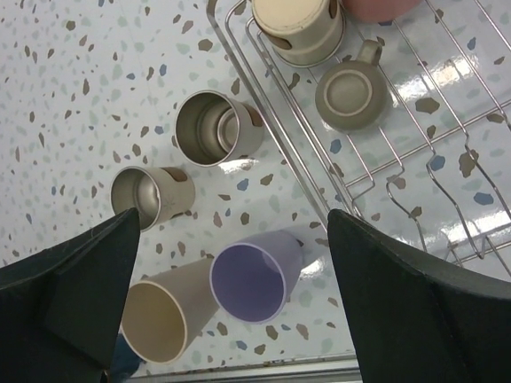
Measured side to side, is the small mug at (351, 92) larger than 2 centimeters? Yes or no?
yes
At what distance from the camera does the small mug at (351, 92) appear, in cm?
Somewhere near 29.4 centimeters.
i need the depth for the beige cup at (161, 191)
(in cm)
38.8 centimeters from the camera.
